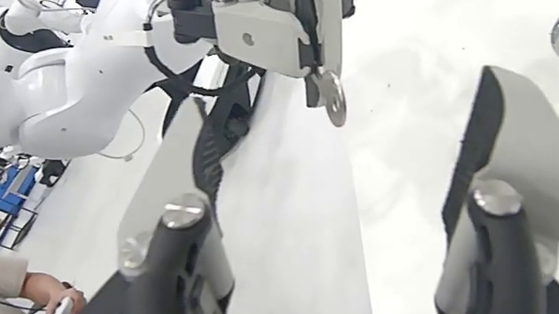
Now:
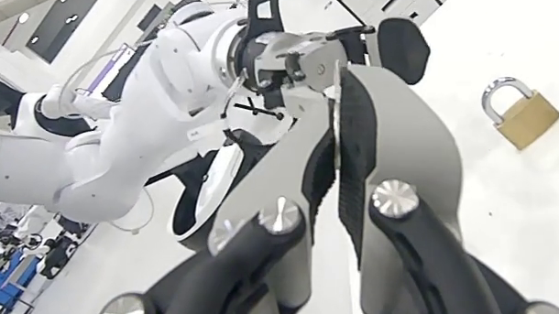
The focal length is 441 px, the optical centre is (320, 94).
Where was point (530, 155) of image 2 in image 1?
out of view
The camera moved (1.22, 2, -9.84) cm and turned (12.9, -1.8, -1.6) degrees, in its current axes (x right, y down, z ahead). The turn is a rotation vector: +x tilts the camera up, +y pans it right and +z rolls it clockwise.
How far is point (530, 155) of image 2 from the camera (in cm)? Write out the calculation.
Match in image 1: out of view, so can't triangulate
Depth by eye ~ 34.7 cm
